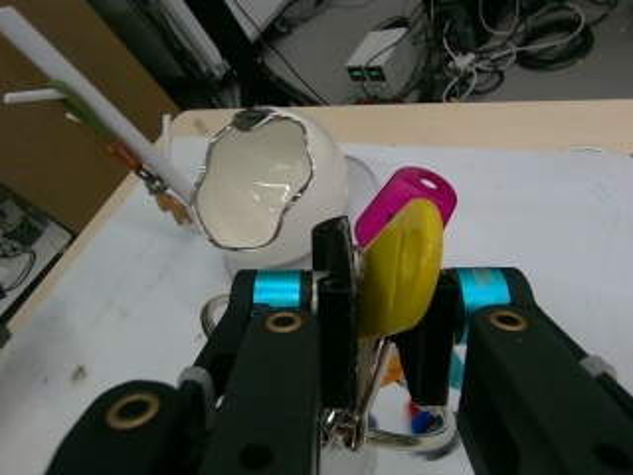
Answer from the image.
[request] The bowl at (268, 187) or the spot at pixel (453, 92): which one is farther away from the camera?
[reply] My answer is the spot at pixel (453, 92).
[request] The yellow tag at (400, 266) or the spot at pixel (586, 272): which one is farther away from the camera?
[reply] My answer is the spot at pixel (586, 272).
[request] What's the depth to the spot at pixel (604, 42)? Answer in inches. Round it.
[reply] Close to 49 inches.
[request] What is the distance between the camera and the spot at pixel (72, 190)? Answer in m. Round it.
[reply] 1.83 meters or so.
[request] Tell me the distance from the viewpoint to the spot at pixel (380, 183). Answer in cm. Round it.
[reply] Roughly 41 centimeters.
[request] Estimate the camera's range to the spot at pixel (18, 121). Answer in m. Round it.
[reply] Close to 1.63 meters.
